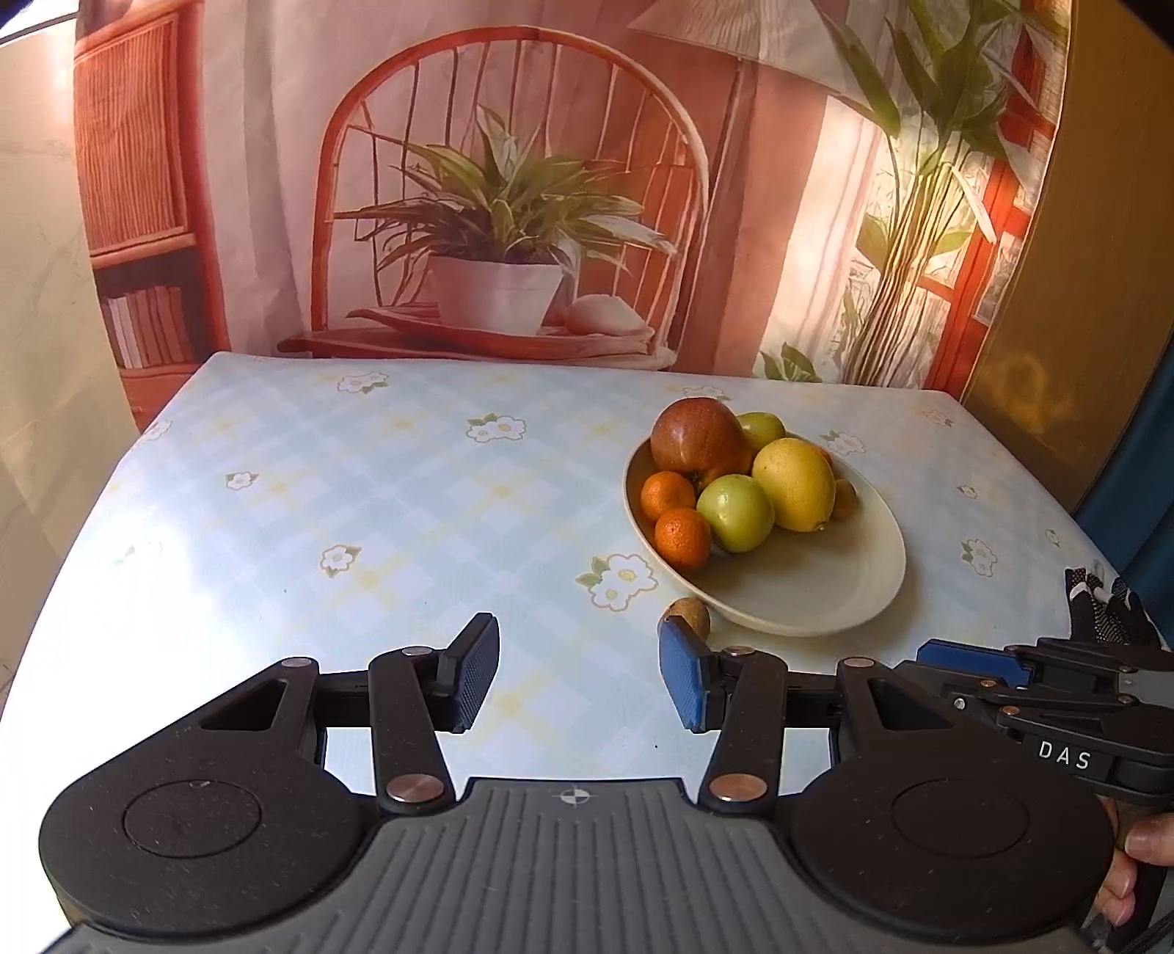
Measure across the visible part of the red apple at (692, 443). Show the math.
Physical span ≈ 6.0 cm
Opposite edges: (653, 457), (740, 427)
Apparent span = √((740 − 653)² + (457 − 427)²) = 92 px
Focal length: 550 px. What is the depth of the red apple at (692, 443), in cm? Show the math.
Depth = focal length × physical span ÷ apparent span = 550 × 6.0 ÷ 92 = 35.9 cm
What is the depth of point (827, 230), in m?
0.540
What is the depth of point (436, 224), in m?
0.496
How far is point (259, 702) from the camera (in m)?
0.078
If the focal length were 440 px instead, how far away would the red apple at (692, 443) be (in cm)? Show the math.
Depth = focal length × physical span ÷ apparent span = 440 × 6.0 ÷ 92 = 28.7 cm
